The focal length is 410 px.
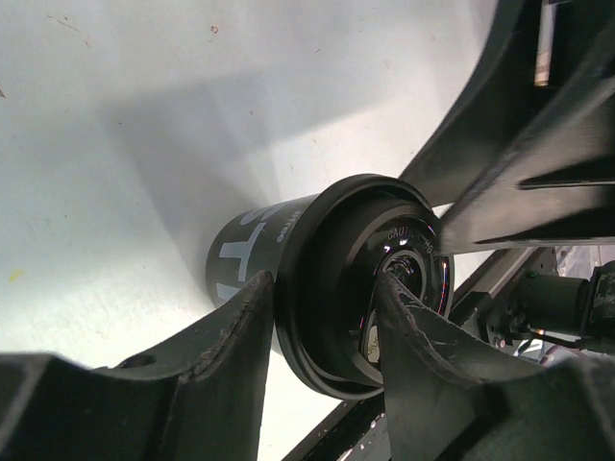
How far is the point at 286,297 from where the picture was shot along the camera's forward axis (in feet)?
0.448

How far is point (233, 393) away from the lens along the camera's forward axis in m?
0.080

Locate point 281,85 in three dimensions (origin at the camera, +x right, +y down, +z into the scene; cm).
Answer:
(-1.6, -8.8, 25.1)

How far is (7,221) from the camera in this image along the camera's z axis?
16.7 centimetres

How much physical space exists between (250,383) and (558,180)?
0.417 ft

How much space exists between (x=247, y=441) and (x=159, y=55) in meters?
0.182

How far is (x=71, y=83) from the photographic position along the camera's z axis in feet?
0.592

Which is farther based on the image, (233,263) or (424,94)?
(424,94)

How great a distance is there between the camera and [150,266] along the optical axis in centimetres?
20.2

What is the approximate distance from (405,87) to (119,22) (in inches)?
8.51

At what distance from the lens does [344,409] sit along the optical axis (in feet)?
0.958

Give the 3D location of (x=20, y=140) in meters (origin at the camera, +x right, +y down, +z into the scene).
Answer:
(-0.114, -0.036, 0.169)

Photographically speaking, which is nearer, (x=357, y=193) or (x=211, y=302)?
(x=357, y=193)

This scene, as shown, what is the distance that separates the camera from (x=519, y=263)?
45.8 centimetres

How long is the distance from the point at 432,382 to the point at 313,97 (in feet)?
0.761

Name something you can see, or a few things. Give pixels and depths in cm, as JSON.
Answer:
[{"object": "lid", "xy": [341, 240], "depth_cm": 13.9}]

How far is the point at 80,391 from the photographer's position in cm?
3.8

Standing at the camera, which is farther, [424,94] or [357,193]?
[424,94]
